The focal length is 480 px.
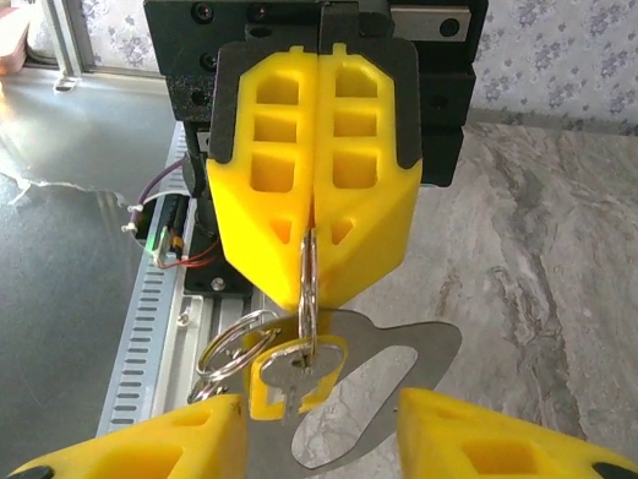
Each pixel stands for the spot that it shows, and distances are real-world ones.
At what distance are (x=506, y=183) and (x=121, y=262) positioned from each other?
20.15 inches

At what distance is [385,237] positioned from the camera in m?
0.112

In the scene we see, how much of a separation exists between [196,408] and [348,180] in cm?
6.2

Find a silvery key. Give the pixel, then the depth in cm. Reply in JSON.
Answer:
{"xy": [292, 377], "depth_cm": 10.8}

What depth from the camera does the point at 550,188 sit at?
2.227 feet

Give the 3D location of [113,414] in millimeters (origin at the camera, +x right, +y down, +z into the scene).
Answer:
(-173, 147, 400)

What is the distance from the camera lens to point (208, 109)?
0.533 ft

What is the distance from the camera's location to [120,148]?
61.1 cm

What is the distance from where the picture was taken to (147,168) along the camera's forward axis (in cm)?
59.4

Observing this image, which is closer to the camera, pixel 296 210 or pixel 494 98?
pixel 296 210

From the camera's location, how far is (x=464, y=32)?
148 millimetres

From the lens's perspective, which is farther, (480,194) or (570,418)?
(480,194)

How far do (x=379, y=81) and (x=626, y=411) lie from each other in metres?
0.491

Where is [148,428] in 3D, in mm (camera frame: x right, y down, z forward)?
(-27, 30, 76)

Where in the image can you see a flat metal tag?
(414,362)

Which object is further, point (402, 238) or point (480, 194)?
point (480, 194)

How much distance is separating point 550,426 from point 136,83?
687mm

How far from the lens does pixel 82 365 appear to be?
0.424 metres

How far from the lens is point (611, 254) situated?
606mm

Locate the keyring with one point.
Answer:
(309,276)
